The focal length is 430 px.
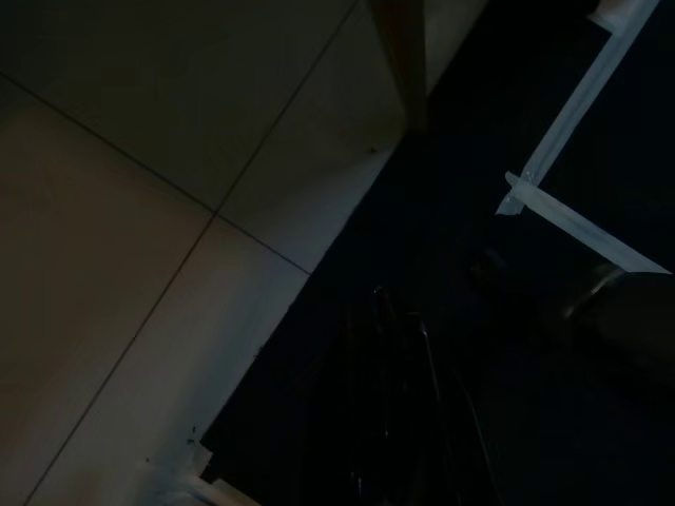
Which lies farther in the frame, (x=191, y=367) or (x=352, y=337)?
(x=191, y=367)

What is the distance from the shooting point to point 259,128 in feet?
2.147

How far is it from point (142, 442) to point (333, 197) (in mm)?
439

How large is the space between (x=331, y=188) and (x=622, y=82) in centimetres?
46.2

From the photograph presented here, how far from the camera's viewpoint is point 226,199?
64.0 centimetres

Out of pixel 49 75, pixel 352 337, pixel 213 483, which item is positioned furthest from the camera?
pixel 49 75

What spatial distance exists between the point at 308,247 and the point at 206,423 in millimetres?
285

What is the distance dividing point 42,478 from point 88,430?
0.289 ft

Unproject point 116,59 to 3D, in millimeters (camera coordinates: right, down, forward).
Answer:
(-421, -359, 793)

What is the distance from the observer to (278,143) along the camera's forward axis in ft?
2.120

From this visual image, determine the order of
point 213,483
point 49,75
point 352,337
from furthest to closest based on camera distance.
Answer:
point 49,75
point 213,483
point 352,337

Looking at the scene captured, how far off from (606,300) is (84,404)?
0.663m

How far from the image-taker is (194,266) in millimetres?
626

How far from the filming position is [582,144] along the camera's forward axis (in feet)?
2.051

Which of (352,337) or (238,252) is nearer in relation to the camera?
(352,337)

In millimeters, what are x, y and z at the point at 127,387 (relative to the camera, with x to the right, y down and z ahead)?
(-307, 194, 606)

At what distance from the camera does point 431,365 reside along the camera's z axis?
0.079 metres

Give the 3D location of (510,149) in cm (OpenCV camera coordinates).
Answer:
(24.8, -15.0, 62.5)

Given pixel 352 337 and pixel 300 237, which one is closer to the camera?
pixel 352 337

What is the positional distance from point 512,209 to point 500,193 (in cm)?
2.8

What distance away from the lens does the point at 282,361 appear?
0.608 metres

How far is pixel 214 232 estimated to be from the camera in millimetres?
632

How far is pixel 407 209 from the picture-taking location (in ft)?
2.040
